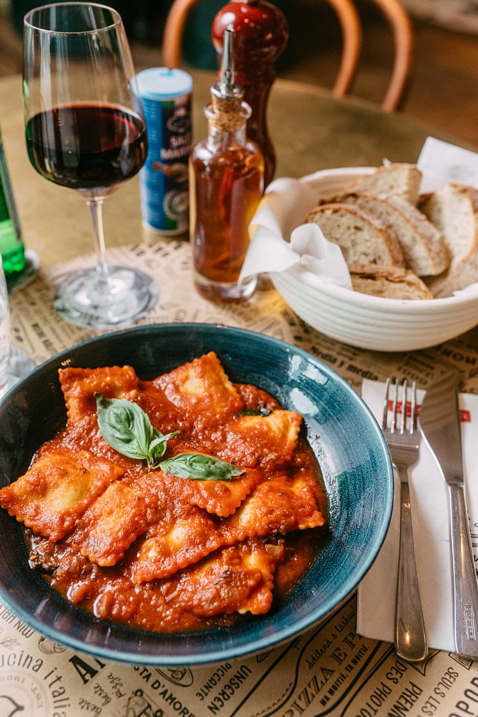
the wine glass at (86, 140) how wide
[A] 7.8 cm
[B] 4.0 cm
[A] 7.8 cm
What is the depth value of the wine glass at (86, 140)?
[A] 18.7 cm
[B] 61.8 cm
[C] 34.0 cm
[B] 61.8 cm
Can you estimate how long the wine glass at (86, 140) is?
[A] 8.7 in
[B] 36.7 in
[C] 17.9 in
[A] 8.7 in
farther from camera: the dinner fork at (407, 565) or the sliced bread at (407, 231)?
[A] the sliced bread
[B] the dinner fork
[A] the sliced bread
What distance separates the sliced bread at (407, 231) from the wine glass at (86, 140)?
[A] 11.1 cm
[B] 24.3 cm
[B] 24.3 cm
